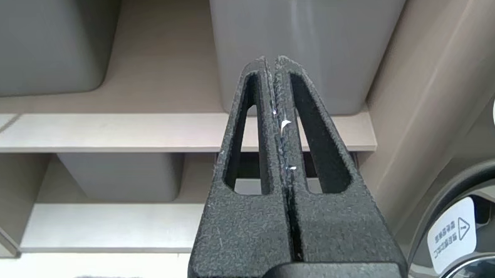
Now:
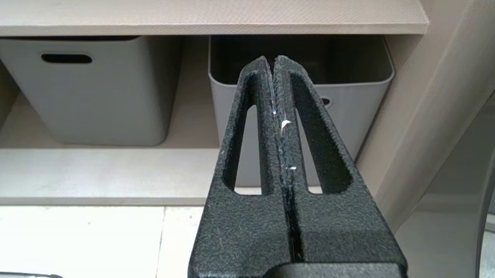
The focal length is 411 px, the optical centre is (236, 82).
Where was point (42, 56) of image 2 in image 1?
hidden
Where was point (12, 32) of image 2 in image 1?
[72, 149]
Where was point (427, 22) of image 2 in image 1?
[376, 144]
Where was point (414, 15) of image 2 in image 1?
[367, 137]
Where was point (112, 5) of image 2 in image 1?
[144, 127]
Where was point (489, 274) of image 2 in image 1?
out of view
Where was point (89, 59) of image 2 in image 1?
hidden
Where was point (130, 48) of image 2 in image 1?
hidden
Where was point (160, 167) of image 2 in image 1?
[173, 220]
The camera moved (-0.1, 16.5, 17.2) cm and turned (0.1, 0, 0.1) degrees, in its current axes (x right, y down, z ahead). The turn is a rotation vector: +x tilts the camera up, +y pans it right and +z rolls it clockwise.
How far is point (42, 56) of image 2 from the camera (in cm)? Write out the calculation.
Match in image 1: hidden, so can't triangulate
Depth ≈ 63.4 cm
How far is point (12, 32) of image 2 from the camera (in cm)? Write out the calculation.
Match in image 1: (72, 149)
Lens distortion: small
With the camera's turn undone = (72, 149) rotated by (-0.1, 0, -0.1) degrees = (72, 150)
Disparity in y = 150 − 32 = 118 px
Pixels from centre = 150 − 82 = 68 px
Depth = (focal length × move down − pixels from centre × move ahead) / disparity = (411 × 16.5 − 68 × 17.2) / 118 = (6781.5 − 1169.6) / 118 = 5611.9 / 118 = 47.6 cm
